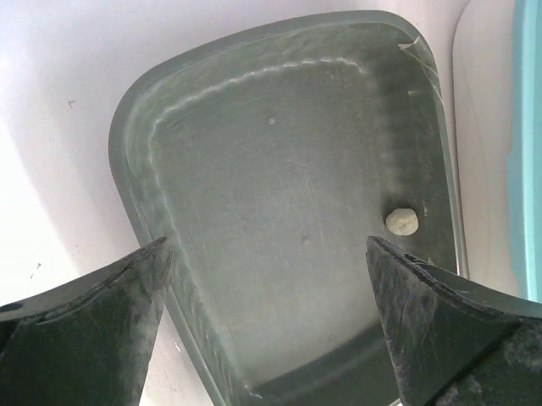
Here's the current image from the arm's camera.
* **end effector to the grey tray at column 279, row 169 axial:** 13.1 cm
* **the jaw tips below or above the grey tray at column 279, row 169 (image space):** below
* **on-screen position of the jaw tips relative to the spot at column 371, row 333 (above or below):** above
